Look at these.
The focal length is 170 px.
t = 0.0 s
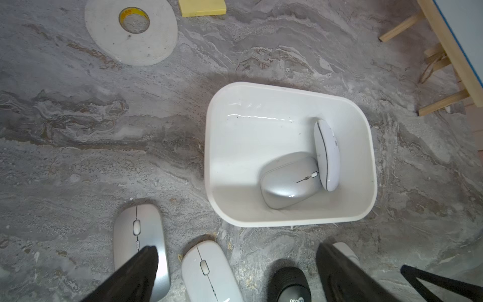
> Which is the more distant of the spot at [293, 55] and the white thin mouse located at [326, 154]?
the spot at [293, 55]
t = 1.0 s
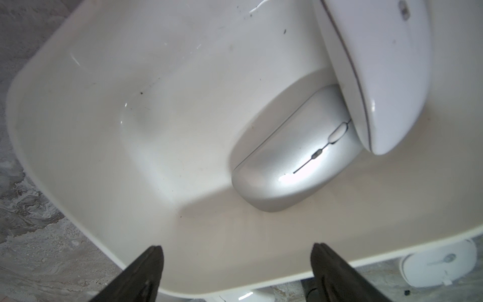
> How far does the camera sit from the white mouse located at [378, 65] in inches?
~3.5 in
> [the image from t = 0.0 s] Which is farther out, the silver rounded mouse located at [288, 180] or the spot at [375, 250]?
the spot at [375, 250]
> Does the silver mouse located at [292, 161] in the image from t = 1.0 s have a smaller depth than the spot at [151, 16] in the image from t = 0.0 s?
yes
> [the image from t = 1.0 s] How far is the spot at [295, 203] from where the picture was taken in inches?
~6.2 in
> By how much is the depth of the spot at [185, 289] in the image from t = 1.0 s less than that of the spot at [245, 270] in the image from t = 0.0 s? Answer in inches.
3.9 in
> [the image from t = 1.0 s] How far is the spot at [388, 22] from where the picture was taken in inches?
~3.3 in
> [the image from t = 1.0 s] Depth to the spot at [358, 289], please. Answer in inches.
~2.4 in
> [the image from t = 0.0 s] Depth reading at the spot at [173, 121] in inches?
~9.8 in
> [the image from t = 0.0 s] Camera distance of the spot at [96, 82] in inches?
~9.2 in
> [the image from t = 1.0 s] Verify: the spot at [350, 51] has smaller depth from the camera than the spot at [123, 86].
yes
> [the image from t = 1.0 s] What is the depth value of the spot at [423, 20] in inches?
~3.5 in
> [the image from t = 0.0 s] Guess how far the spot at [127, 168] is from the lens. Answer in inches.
~8.9 in
